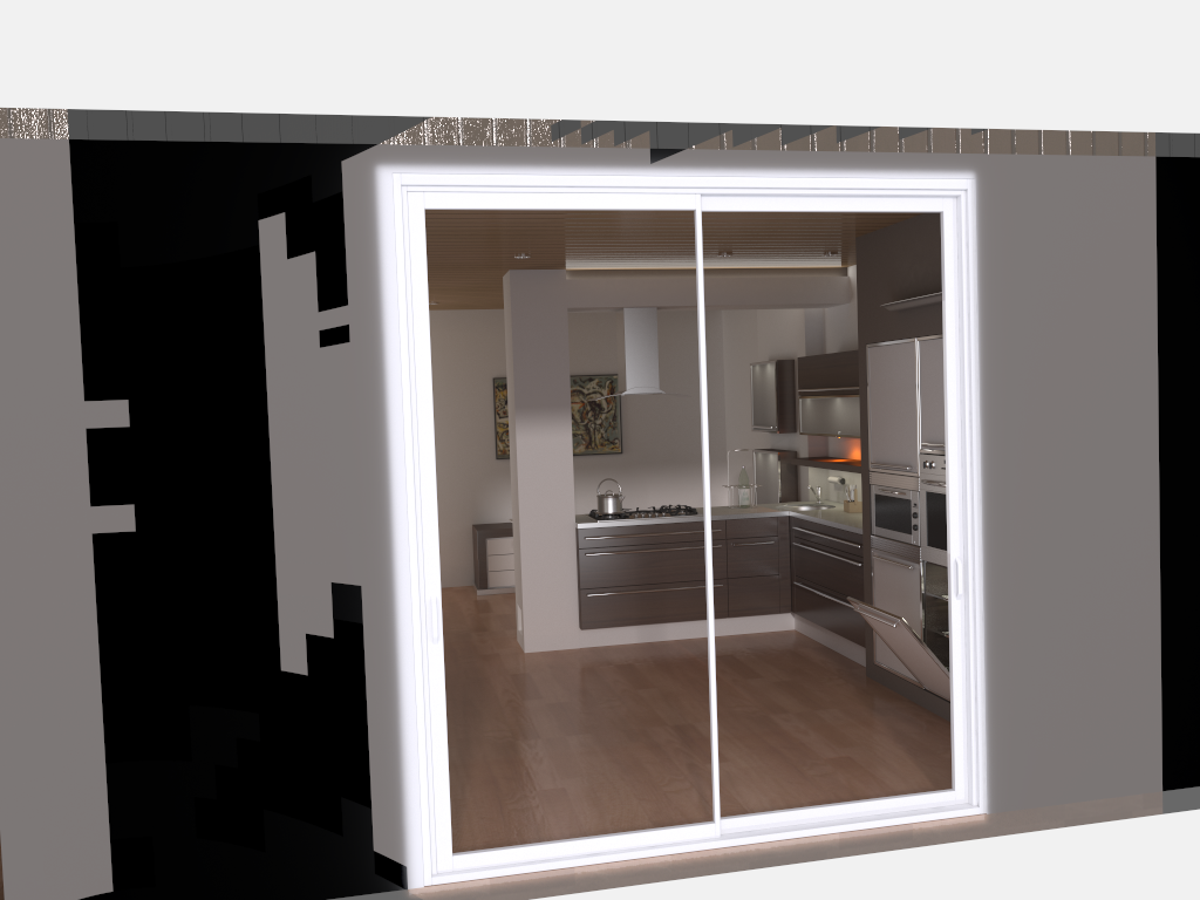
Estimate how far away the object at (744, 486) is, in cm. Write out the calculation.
Endpoints: (742, 465), (742, 507)
Real size ≈ 32.1 cm
Apparent size = 507 - 465 = 42 px
Focal length ≈ 1040 px
Depth = focal length * real size / apparent size = 1040 * 32.1 / 42 = 794.9 cm
